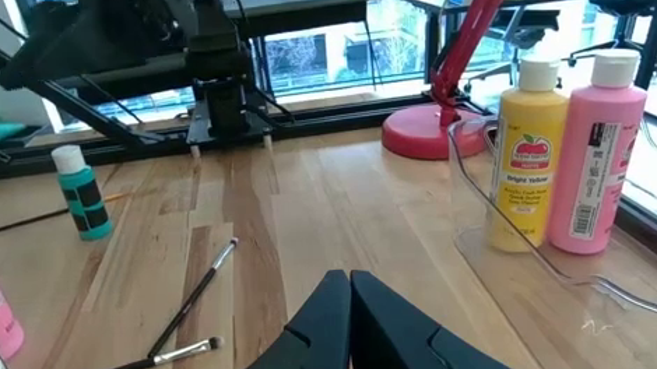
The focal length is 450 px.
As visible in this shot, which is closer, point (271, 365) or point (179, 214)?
point (271, 365)

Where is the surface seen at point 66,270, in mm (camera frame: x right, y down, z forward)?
(-257, 84, 428)

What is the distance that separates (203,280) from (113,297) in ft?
0.264

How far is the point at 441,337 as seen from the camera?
69 millimetres

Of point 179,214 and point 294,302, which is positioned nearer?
point 294,302

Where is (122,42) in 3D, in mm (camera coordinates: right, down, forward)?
(-148, -102, 323)

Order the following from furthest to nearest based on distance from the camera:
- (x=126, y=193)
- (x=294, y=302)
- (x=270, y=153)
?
(x=270, y=153), (x=126, y=193), (x=294, y=302)

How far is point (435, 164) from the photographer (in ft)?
1.900

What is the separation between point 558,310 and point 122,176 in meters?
0.549

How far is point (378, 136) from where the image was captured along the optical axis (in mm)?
682

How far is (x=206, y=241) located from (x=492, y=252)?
278mm

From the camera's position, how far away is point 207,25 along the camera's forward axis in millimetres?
609

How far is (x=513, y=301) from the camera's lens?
0.353 meters

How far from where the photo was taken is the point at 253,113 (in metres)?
0.707

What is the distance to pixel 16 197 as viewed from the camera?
1.914 feet

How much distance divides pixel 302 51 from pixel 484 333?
3348 mm

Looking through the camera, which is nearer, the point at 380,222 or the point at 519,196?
the point at 519,196

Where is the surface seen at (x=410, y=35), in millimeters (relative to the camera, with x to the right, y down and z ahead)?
(606, -1106, 3466)

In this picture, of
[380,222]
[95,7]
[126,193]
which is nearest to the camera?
[95,7]

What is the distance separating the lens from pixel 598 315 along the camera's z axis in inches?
13.13

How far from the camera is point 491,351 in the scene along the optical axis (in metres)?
0.310

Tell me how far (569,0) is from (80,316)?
2765mm

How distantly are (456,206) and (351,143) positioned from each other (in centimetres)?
22.1
